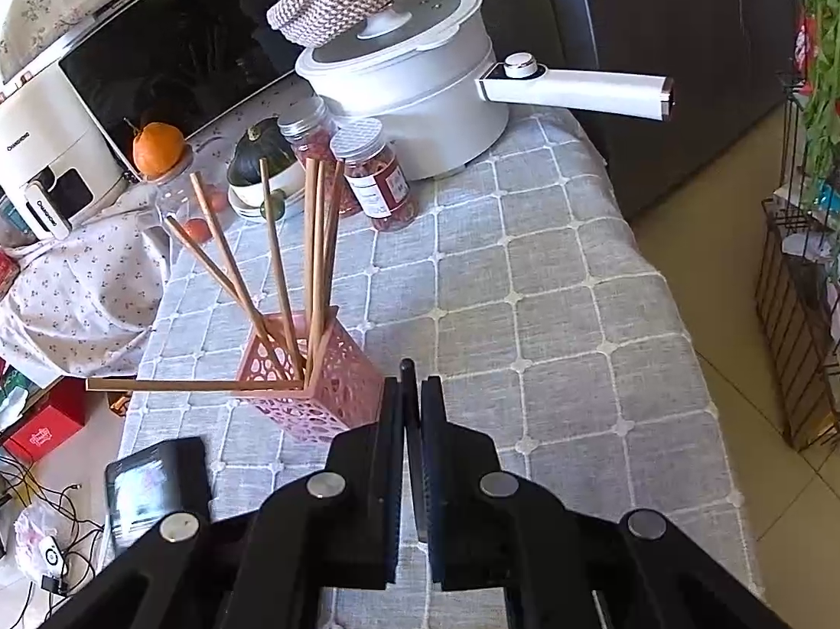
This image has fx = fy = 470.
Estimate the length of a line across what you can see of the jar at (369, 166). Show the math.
True span: about 12.7 cm
Endpoints: (350, 124), (398, 228)
Apparent span = sqrt((398 - 350)^2 + (228 - 124)^2) = 115 px
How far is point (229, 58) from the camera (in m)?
0.629
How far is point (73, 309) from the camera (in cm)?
71.1
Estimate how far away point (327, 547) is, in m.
0.069
